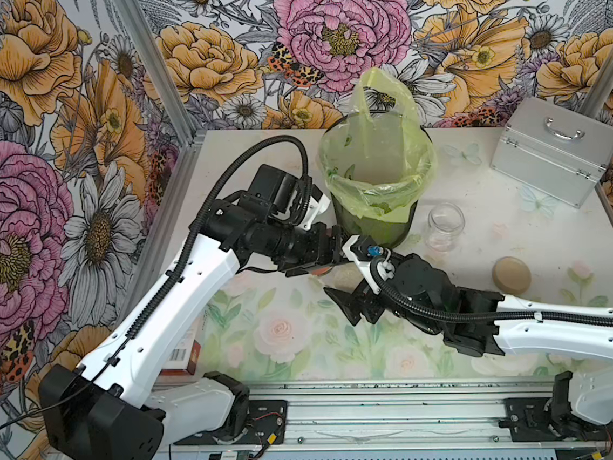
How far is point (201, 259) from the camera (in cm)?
48.0
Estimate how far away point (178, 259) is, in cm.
48.2
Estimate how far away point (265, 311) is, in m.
0.893
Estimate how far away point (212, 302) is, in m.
0.904
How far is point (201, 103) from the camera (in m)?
1.202
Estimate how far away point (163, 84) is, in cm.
110.2
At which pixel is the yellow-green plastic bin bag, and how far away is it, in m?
(378, 159), 0.987 m
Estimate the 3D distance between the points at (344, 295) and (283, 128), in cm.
73.7
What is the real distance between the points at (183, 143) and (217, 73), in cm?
28.3
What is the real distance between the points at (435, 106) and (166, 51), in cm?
74.4
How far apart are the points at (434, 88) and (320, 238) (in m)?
0.671
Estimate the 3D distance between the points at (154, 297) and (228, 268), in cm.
8.6
